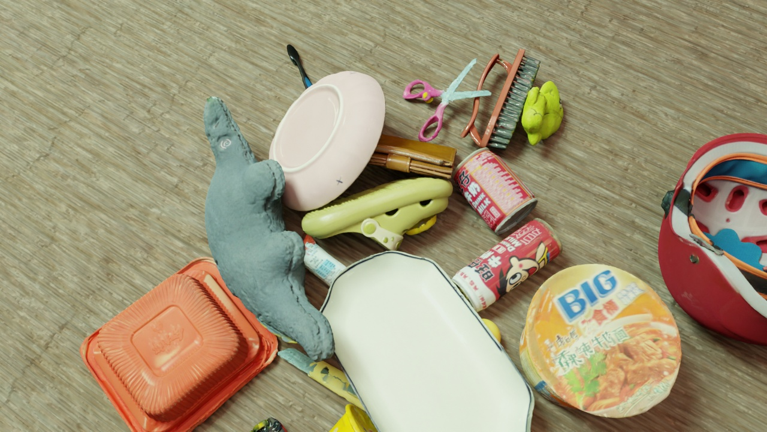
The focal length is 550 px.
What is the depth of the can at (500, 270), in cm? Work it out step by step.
Opposite edges: (464, 295), (553, 231)
Physical span ≈ 13.0 cm
Apparent span = sqrt((553 - 464)^2 + (295 - 231)^2) = 110 px
Depth = focal length * physical span / apparent span = 550 * 13.0 / 110 = 65.0 cm
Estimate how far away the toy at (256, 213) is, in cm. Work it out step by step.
Opposite edges: (211, 97), (284, 335)
Physical span ≈ 28.8 cm
Apparent span = sqrt((284 - 211)^2 + (335 - 97)^2) = 249 px
Depth = focal length * physical span / apparent span = 550 * 28.8 / 249 = 63.6 cm
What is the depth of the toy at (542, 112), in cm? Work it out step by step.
Opposite edges: (544, 83), (543, 139)
Physical span ≈ 7.4 cm
Apparent span = sqrt((544 - 543)^2 + (139 - 83)^2) = 56 px
Depth = focal length * physical span / apparent span = 550 * 7.4 / 56 = 72.7 cm
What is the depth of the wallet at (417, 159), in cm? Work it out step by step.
Opposite edges: (375, 148), (454, 163)
Physical span ≈ 10.1 cm
Apparent span = sqrt((454 - 375)^2 + (163 - 148)^2) = 80 px
Depth = focal length * physical span / apparent span = 550 * 10.1 / 80 = 69.4 cm
